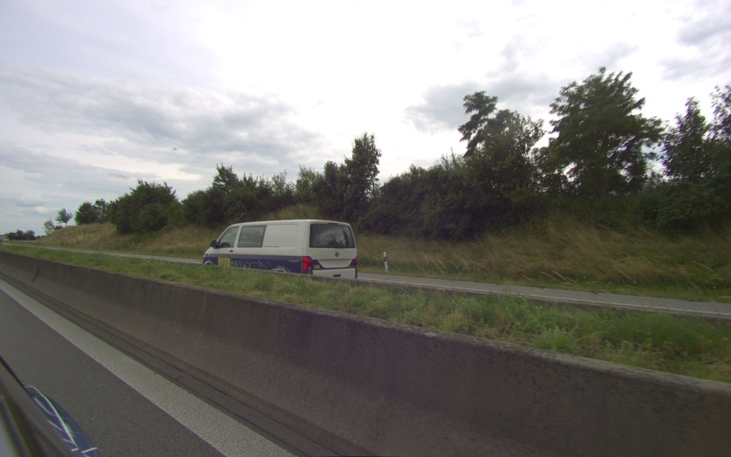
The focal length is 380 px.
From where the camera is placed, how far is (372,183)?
3060cm

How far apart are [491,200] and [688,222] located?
342 inches

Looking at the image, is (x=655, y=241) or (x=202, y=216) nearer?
(x=655, y=241)

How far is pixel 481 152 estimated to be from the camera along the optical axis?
75.3 ft

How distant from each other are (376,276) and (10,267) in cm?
1534

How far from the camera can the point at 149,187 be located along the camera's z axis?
60122 mm

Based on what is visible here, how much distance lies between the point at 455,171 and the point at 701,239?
38.1 ft

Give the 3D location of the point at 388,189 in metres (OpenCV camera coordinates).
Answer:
(2.60, -3.38, 34.88)

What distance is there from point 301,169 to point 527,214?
2588 cm

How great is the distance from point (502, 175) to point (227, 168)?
34184mm

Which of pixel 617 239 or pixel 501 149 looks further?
pixel 501 149

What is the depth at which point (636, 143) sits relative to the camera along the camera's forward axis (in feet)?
72.2

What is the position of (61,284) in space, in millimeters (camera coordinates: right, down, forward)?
(-6856, 1285, 8724)

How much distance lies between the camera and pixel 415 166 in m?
28.4

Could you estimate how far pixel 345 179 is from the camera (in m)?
29.8

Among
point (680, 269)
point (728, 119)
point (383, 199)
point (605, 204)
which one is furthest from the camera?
point (383, 199)

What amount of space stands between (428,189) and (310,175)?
1965 centimetres

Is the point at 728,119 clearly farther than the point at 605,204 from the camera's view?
No

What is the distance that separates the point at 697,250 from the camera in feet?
49.9

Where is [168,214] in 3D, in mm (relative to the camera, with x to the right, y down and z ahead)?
(-27981, -1745, 55546)

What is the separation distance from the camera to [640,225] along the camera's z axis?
1785 cm

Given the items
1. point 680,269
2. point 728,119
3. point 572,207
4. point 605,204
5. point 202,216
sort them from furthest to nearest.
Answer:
point 202,216, point 572,207, point 605,204, point 728,119, point 680,269

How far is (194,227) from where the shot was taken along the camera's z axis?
50.7m
